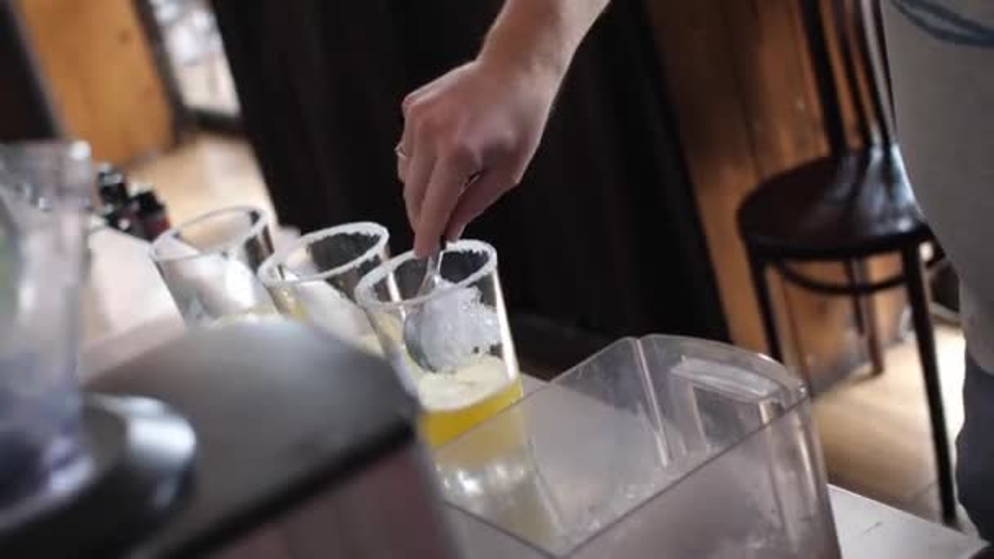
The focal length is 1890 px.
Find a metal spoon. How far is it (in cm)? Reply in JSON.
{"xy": [420, 316], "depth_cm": 99.5}
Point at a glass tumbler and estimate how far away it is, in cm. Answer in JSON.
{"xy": [453, 329], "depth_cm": 100.3}
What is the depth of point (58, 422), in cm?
71.1
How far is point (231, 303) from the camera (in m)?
1.168
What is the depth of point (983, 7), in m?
0.966
